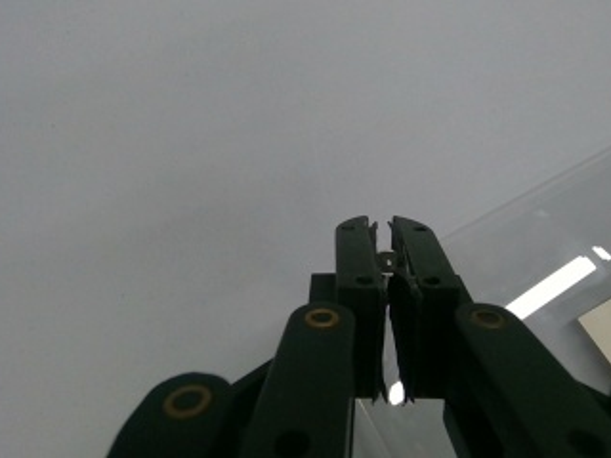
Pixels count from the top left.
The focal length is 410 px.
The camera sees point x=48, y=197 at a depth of 6 inches.
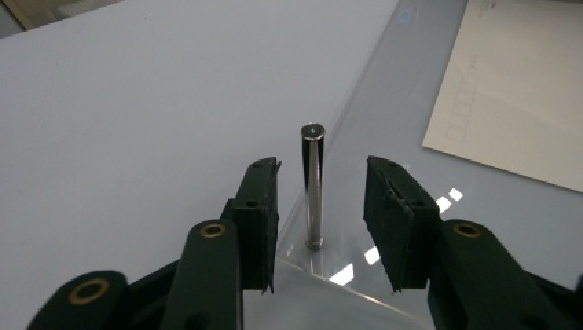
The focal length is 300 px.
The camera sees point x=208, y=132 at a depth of 7 inches.
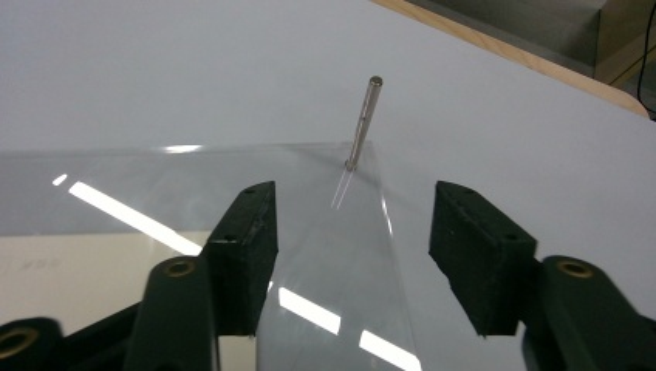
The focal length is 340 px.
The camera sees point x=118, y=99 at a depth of 8 inches.
